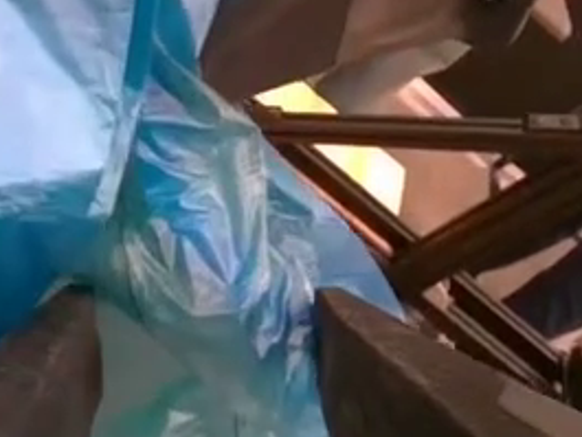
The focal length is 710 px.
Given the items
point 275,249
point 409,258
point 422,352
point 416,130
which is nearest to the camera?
point 422,352

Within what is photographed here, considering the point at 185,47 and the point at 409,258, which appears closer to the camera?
the point at 185,47

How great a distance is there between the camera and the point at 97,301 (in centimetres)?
10.0

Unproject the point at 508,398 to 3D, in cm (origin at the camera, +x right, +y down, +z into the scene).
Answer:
(2.1, 1.8, 7.6)

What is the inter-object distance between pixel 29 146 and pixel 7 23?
0.070 feet

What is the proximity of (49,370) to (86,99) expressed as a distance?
0.138ft

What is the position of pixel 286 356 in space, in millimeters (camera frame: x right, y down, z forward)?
(-1, 20, 107)

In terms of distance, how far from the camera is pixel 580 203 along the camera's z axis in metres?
0.569

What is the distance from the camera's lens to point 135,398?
0.353 feet

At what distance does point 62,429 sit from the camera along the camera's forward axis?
0.079 meters

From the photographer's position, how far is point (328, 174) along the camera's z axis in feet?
2.316

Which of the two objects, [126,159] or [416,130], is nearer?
[126,159]

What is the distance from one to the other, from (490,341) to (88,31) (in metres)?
0.687

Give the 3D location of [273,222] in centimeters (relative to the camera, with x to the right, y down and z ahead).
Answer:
(-0.3, 0.1, 11.2)

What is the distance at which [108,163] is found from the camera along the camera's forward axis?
0.097 meters

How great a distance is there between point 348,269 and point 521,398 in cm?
4.5

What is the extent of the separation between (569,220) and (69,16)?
54.3 cm

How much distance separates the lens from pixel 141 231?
10.0 cm

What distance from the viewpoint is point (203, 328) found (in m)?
0.102

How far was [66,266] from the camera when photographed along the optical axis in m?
0.099

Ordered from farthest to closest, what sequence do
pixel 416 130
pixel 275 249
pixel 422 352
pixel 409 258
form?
pixel 409 258 → pixel 416 130 → pixel 275 249 → pixel 422 352

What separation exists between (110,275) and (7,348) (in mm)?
25

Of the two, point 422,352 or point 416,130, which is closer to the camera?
point 422,352
